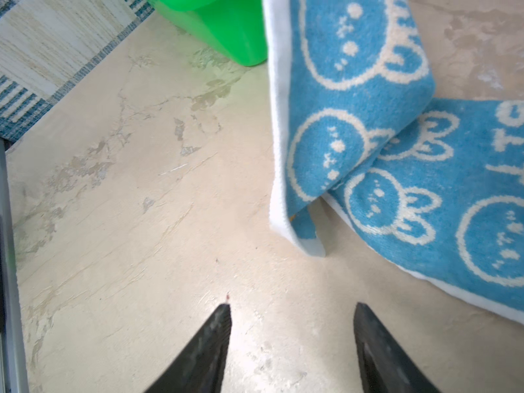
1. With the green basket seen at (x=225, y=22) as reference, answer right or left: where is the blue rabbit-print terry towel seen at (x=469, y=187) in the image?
Right.
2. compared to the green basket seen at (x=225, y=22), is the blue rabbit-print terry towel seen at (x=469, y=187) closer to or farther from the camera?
Closer.
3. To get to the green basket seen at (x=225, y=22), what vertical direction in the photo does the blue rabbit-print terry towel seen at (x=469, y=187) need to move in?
Up.
